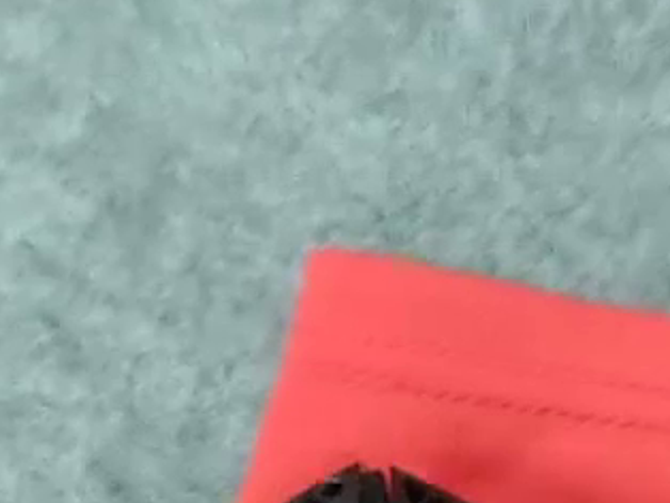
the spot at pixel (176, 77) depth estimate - 19.2 centimetres
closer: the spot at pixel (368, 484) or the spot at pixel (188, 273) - the spot at pixel (368, 484)
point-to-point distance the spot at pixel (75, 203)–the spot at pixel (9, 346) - 2.9 centimetres
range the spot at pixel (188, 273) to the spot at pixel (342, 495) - 7.0 centimetres
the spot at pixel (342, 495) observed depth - 12.6 centimetres
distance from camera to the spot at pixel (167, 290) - 18.4 centimetres
